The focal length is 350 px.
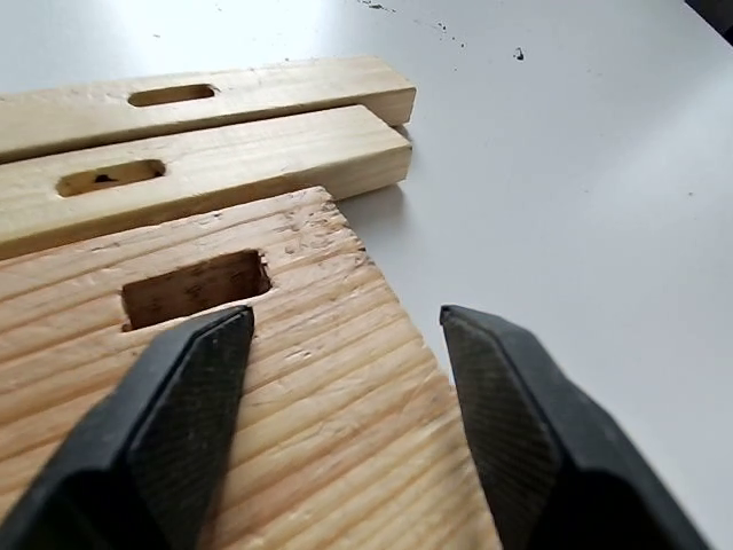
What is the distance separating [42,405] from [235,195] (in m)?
0.08

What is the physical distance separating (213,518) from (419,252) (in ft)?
0.36

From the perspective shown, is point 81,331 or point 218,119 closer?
point 81,331

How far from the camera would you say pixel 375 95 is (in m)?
0.17

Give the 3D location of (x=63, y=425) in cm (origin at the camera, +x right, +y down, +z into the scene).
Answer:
(-6.7, 2.9, 7.8)

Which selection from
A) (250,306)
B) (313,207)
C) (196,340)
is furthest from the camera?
(313,207)

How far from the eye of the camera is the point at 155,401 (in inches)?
2.25

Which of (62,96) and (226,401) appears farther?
(62,96)

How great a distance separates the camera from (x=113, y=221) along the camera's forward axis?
0.356 ft

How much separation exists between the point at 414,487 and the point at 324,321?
0.05 metres

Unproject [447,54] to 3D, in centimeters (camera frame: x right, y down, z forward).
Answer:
(5.7, -15.9, 23.0)

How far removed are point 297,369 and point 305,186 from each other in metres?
0.08

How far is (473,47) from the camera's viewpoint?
0.24m

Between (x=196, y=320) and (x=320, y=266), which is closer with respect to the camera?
(x=196, y=320)

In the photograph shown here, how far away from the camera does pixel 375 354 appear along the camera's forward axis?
10.1 cm

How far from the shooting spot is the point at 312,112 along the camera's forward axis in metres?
0.15

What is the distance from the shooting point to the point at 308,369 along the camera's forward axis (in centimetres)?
9.6

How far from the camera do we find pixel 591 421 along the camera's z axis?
5.6 centimetres

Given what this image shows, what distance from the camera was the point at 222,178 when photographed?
0.400 feet

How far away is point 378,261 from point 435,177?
6.1 cm

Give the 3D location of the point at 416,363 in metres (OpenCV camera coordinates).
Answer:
(0.016, 0.020, 0.102)

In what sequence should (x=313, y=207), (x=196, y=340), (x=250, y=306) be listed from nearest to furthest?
(x=196, y=340) < (x=250, y=306) < (x=313, y=207)

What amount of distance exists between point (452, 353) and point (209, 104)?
136 mm
